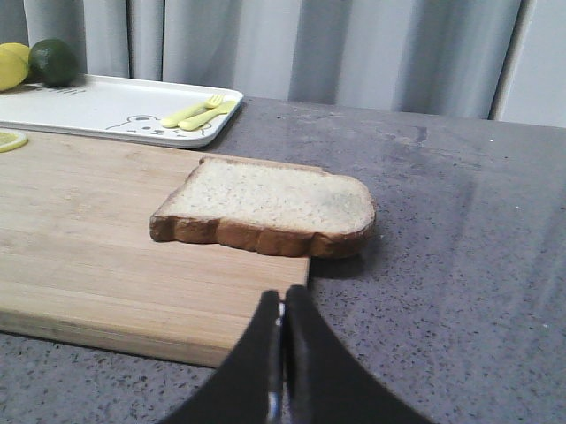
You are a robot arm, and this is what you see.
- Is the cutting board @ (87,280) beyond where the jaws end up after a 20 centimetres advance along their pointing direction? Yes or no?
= No
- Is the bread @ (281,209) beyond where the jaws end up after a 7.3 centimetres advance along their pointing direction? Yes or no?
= Yes
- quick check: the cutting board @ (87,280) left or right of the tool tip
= left
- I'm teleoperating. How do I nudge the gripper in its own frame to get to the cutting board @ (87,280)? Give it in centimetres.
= left 10.6, down 4.9, forward 10.4
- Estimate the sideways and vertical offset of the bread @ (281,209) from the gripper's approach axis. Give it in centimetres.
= left 0.3, down 3.5
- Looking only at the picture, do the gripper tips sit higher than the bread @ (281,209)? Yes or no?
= No
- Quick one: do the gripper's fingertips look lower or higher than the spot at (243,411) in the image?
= Higher
